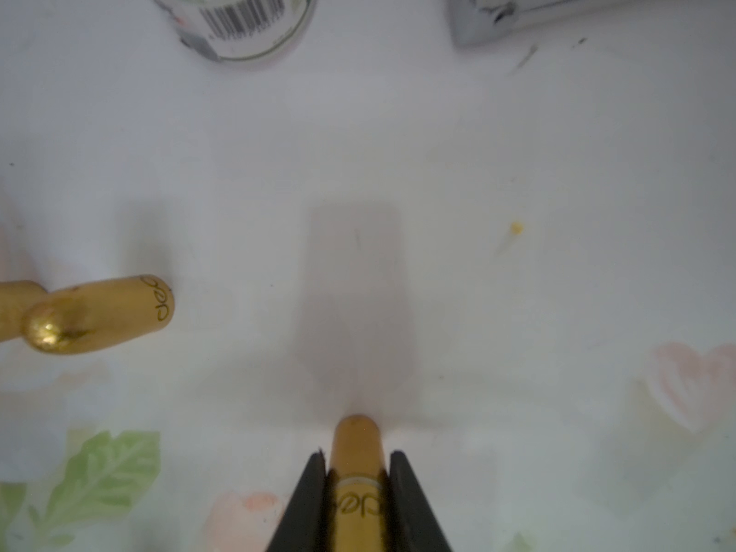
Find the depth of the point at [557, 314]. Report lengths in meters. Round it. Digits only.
0.11
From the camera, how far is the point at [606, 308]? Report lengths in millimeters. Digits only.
113
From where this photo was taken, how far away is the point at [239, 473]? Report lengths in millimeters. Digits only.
114
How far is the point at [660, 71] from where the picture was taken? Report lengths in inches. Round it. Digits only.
4
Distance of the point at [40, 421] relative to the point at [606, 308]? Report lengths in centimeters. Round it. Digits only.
21
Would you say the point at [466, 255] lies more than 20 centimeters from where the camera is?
No.
